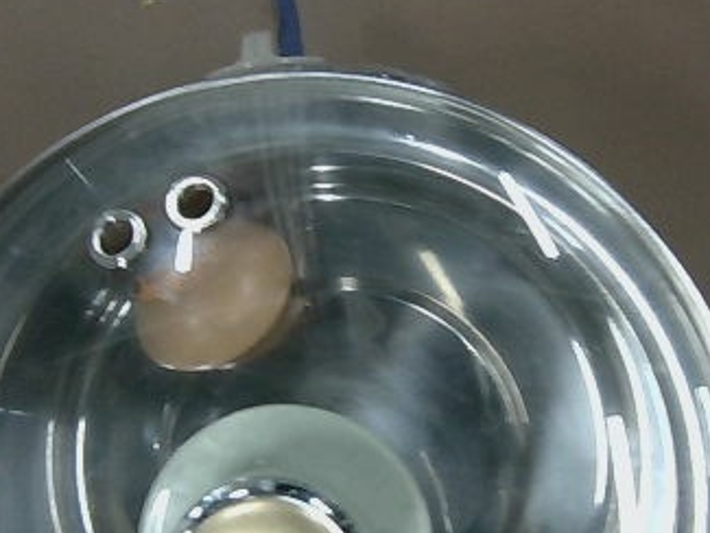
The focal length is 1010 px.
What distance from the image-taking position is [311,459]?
8.72 inches

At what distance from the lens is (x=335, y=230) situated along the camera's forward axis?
0.34m

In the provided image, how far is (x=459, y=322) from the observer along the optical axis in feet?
1.15

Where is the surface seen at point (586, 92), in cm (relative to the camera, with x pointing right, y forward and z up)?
(9.0, 39.3, 6.7)

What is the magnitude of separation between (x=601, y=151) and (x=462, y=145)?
0.13 meters

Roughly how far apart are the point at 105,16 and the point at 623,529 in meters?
0.28

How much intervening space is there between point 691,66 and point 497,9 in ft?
0.26

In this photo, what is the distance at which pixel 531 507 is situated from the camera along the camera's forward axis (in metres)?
0.35

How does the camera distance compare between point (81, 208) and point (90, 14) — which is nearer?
point (81, 208)

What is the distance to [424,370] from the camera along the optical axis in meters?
0.36

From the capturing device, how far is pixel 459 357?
355 mm

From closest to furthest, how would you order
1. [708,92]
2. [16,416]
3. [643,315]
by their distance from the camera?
[643,315]
[16,416]
[708,92]

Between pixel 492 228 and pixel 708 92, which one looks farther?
pixel 708 92

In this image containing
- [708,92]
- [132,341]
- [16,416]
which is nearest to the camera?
[16,416]

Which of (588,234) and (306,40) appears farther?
(306,40)

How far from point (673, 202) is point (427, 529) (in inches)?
8.08

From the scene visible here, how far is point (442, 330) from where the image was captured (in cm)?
35.3

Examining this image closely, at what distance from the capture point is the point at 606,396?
1.044 ft

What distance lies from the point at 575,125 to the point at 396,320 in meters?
0.11

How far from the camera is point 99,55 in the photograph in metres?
0.41

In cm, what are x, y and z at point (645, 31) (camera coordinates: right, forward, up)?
(11.2, 39.1, 9.0)

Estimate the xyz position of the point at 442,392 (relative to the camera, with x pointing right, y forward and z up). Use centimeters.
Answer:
(3.1, 35.6, -4.5)

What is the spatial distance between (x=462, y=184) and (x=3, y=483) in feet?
0.53
